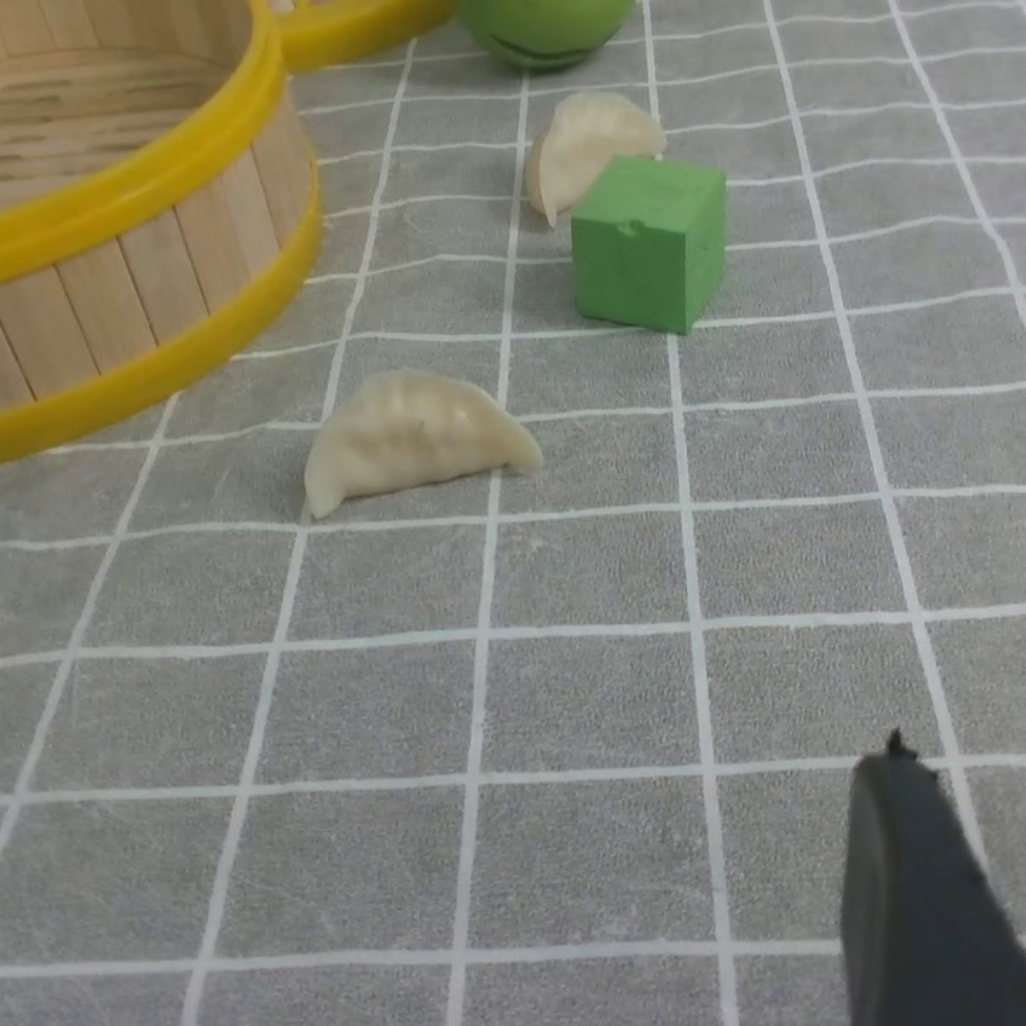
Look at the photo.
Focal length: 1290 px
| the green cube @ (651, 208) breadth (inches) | 1.8 |
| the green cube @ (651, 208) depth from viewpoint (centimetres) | 35.6 |
